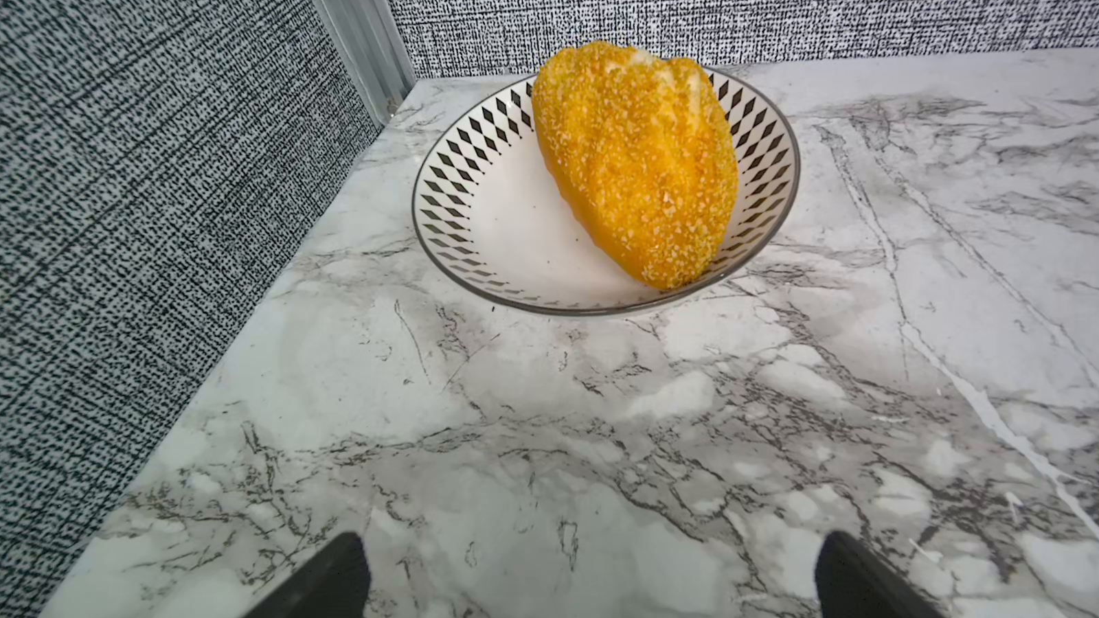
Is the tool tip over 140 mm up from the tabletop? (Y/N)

N

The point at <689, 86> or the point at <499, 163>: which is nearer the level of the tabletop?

The point at <499, 163>

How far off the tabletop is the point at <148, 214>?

35 mm

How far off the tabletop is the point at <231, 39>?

72 mm

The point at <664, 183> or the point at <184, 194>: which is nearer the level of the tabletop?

The point at <184, 194>

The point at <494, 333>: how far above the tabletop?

0 mm

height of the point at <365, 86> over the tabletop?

0 mm

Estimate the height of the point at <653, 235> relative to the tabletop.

46 mm

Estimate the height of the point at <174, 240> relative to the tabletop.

16 mm

